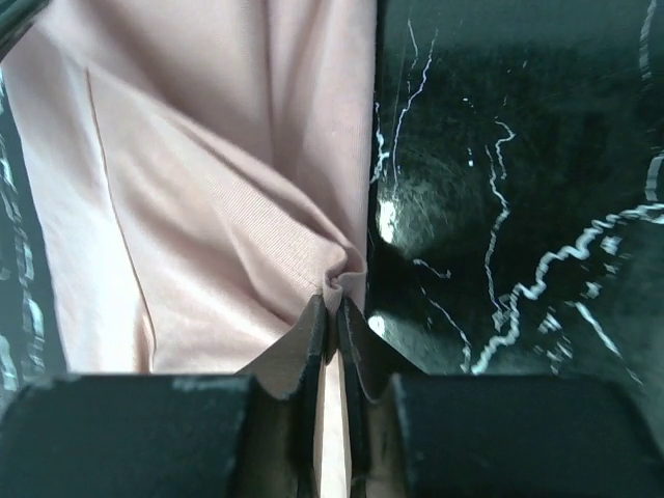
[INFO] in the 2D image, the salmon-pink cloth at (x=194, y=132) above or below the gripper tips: Above.
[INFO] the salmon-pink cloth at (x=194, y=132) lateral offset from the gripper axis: 5.1 cm to the left.
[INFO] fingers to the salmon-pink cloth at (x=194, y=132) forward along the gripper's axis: 5.2 cm.
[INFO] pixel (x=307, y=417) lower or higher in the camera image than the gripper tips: Lower.
